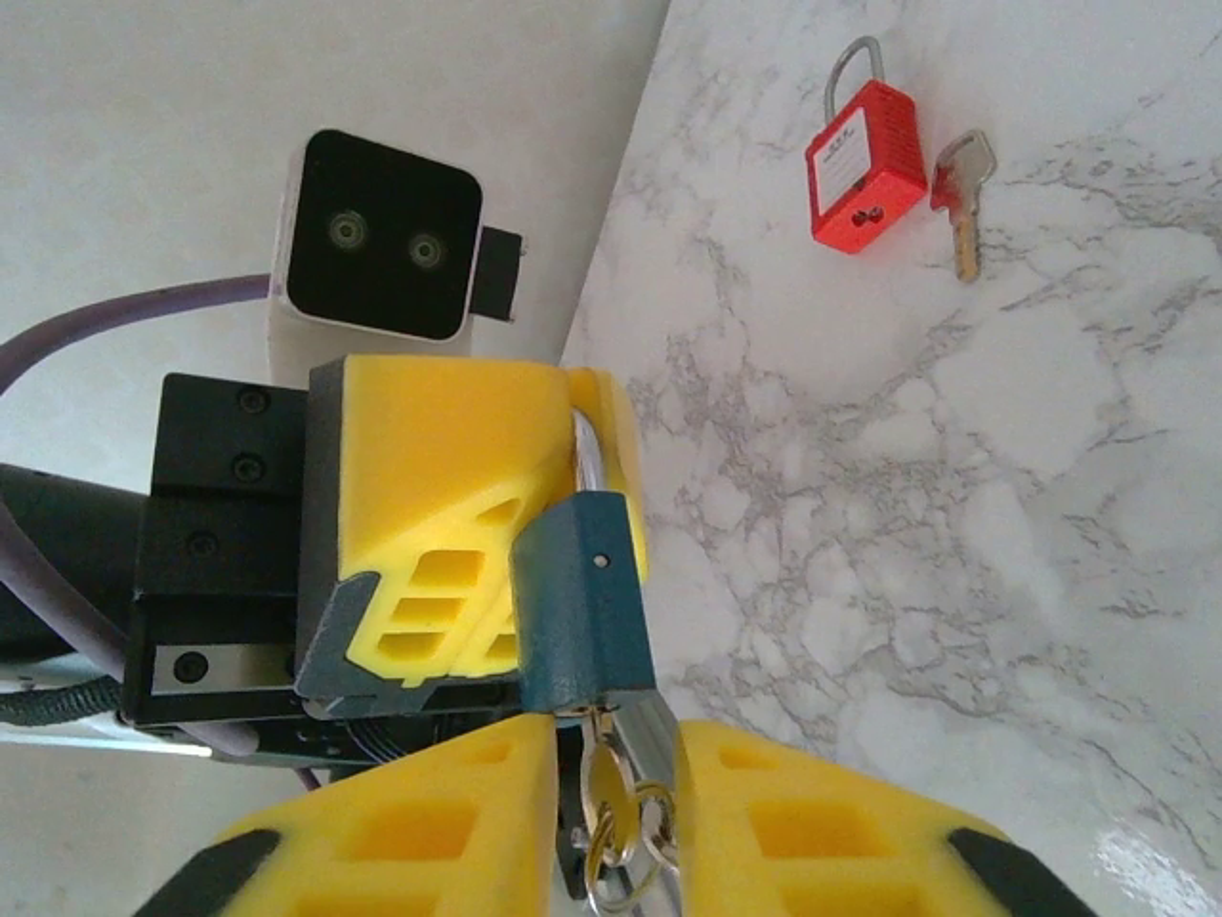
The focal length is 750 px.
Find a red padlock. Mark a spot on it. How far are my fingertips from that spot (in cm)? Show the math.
Where the fingertips would meet: pixel (615, 754), depth ~ 9.3 cm
Red padlock: pixel (863, 161), depth ~ 25.7 cm
Forward = object depth - fingertip depth = 25.7 - 9.3 = 16.4 cm
Right of the fingertips ~ 8.7 cm
Down from the fingertips ~ -14.0 cm
Distance = sqrt(forward**2 + right**2 + down**2) = sqrt(16.4**2 + 8.7**2 + (-14.0)**2) = 23.3 cm
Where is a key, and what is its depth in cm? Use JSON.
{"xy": [965, 163], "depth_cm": 23.9}
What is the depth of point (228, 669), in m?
0.144
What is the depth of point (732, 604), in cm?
30.9
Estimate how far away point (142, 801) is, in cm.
166.5
